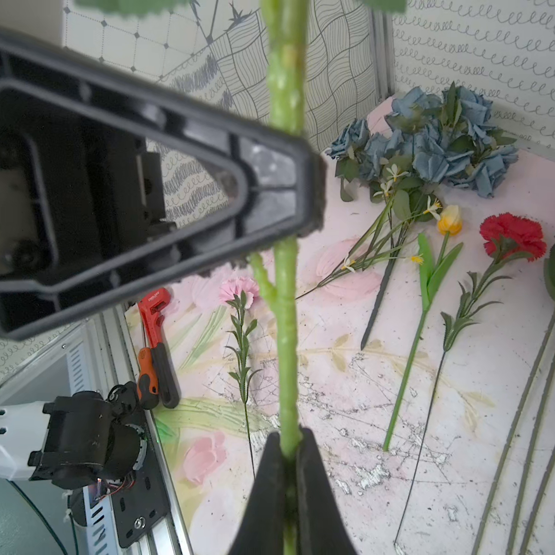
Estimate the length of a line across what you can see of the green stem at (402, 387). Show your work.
True size: about 17.2 cm
Edge pixels: (384, 450), (425, 309)
Size in the image = sqrt((425 - 384)^2 + (450 - 309)^2) = 147 px
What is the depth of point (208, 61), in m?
0.499
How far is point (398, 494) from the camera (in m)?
0.333
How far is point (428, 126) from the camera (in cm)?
49.4
